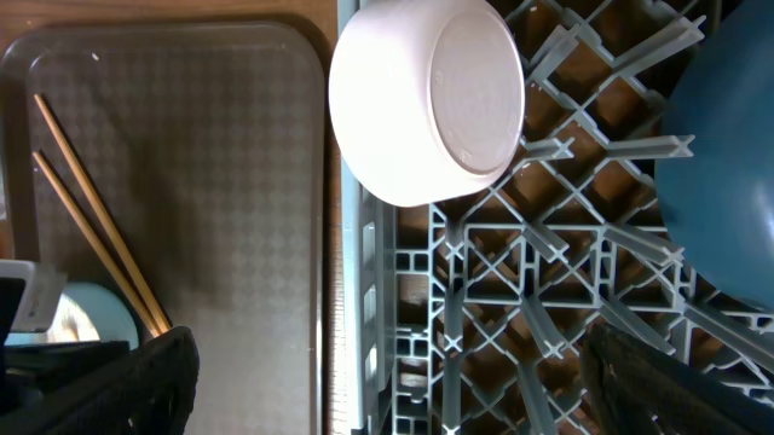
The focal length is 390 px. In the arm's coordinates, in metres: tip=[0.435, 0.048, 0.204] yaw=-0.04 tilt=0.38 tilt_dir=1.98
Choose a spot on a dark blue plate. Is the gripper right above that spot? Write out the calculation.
Dark blue plate: at (726, 181)
Where the gripper would land: (430, 240)
Offset right in the picture ≈ 0.144 m
Offset up in the picture ≈ 0.043 m
Picture right, in the arm's axes = (cos(yaw), sin(yaw)) = (cos(-0.04), sin(-0.04)) = (0.999, -0.040)
Picture up, in the arm's axes = (-sin(yaw), cos(yaw)) = (0.040, 0.999)
Move = offset right × picture right + offset up × picture up = 0.144 × (0.999, -0.040) + 0.043 × (0.040, 0.999) = (0.146, 0.037) m
Target = tip + move = (0.435, 0.048) + (0.146, 0.037) = (0.581, 0.085) m
Distance to move = √(0.146² + 0.037²) = 0.151 m
Lined up (within 0.02 m)? 0.151 ≥ 0.02, so no
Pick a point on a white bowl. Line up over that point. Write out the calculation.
White bowl: at (422, 98)
Where the gripper would land: (430, 240)
Offset right in the picture ≈ 0.002 m
Offset up in the picture ≈ 0.079 m
Picture right, in the arm's axes = (cos(yaw), sin(yaw)) = (cos(-0.04), sin(-0.04)) = (0.999, -0.040)
Picture up, in the arm's axes = (-sin(yaw), cos(yaw)) = (0.040, 0.999)
Move = offset right × picture right + offset up × picture up = 0.002 × (0.999, -0.040) + 0.079 × (0.040, 0.999) = (0.005, 0.079) m
Target = tip + move = (0.435, 0.048) + (0.005, 0.079) = (0.440, 0.127) m
Distance to move = √(0.005² + 0.079²) = 0.079 m
Lined up already (within 0.02 m)? 0.079 ≥ 0.02, so no
